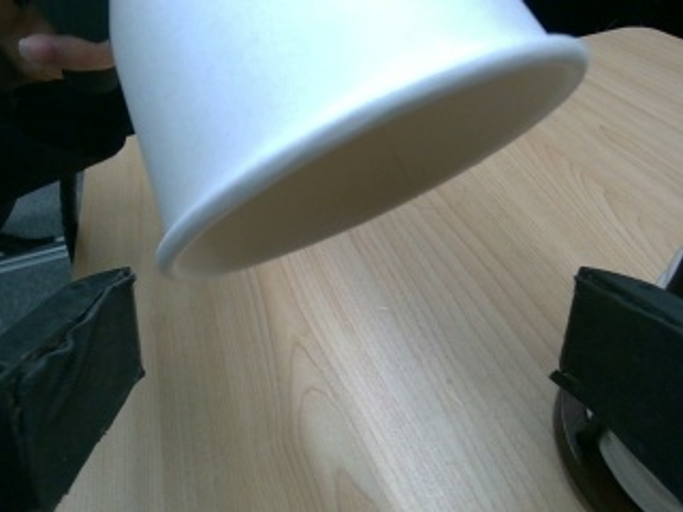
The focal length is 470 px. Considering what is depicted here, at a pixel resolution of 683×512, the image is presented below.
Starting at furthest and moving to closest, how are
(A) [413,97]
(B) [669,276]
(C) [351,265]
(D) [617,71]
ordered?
1. (D) [617,71]
2. (C) [351,265]
3. (B) [669,276]
4. (A) [413,97]

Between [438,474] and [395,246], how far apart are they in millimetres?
142

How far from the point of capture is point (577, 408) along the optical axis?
206 millimetres

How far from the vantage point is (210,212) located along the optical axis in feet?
0.216

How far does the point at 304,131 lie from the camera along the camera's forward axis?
0.197 ft

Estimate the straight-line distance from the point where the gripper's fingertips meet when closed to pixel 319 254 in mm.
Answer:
186

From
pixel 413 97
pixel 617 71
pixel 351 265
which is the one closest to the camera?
pixel 413 97

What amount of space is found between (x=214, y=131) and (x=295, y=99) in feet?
0.044

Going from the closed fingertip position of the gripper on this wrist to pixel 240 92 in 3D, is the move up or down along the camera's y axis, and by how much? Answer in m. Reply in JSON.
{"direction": "up", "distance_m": 0.030}

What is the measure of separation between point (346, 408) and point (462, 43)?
0.190 metres

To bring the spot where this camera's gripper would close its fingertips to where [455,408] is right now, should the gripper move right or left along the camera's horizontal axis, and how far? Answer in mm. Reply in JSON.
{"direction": "right", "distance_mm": 52}

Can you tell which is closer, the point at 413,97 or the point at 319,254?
the point at 413,97

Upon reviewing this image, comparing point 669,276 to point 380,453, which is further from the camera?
point 380,453

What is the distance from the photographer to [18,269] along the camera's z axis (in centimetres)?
120.1

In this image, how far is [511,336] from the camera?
24.8 centimetres

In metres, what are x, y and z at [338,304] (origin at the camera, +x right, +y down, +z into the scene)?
(-0.002, 0.028, 0.269)

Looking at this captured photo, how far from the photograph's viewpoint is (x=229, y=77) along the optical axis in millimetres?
66

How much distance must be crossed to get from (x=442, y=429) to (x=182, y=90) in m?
0.191

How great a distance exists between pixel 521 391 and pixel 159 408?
0.176m

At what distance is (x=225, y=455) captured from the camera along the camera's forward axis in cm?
20.7

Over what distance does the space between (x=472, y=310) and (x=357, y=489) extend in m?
0.115

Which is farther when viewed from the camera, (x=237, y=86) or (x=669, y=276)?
(x=669, y=276)

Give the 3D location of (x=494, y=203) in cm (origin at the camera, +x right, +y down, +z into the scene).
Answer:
(10.4, -3.6, 32.5)

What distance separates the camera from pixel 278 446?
209mm

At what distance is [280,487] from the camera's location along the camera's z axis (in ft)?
0.645

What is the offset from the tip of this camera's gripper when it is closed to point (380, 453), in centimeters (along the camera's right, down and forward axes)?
(1.6, 8.1, 9.3)

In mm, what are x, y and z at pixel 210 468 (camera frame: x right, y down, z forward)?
(-59, 95, 203)
